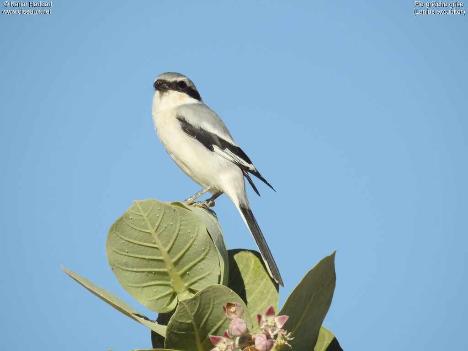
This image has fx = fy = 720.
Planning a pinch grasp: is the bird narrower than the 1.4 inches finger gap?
no
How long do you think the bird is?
9.4 inches
